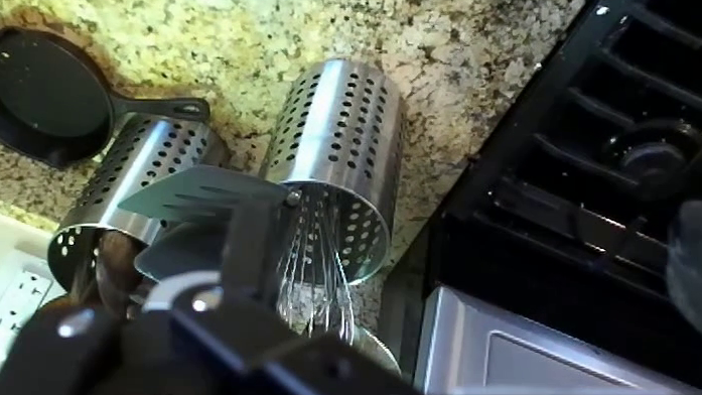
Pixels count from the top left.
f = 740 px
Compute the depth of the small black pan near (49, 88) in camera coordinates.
29.5 in
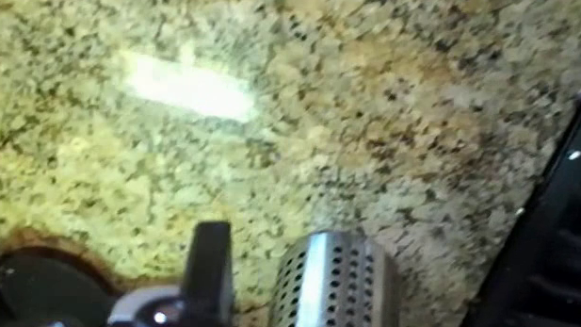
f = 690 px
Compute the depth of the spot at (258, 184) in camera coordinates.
24.9 in
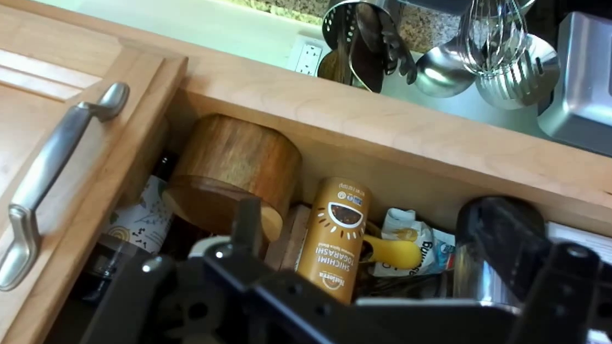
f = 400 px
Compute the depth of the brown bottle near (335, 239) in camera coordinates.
12.3 in
